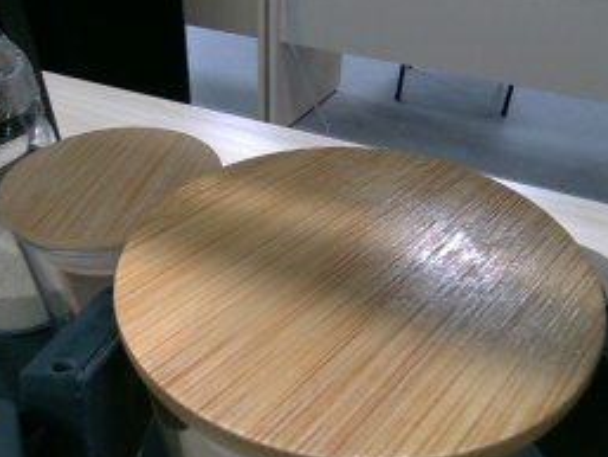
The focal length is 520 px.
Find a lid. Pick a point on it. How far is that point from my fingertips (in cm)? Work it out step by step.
Where the fingertips would meet: at (326, 302), depth ~ 11.2 cm
Lid: at (358, 304), depth ~ 5.8 cm
Ahead = object depth - fingertip depth = 5.8 - 11.2 = -5.4 cm
Right of the fingertips ~ -0.1 cm
Down from the fingertips ~ -0.3 cm
Straight-line distance = sqrt(ahead**2 + right**2 + down**2) = sqrt((-5.4)**2 + (-0.1)**2 + (-0.3)**2) = 5.4 cm
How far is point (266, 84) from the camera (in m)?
1.664
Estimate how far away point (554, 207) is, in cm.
33.9
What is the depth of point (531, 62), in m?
1.341
